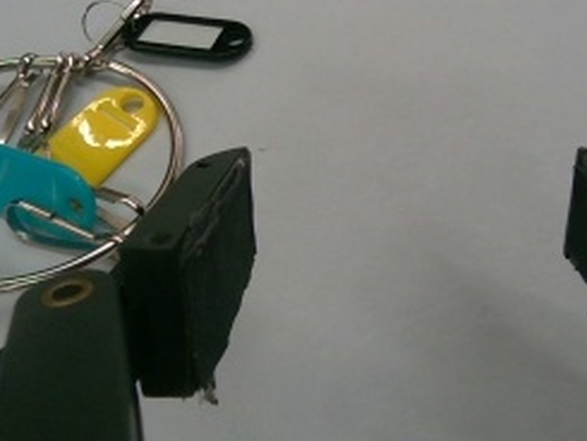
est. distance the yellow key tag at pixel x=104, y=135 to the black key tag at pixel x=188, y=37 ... 0.05m
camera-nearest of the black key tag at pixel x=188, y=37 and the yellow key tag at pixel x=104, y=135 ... The yellow key tag
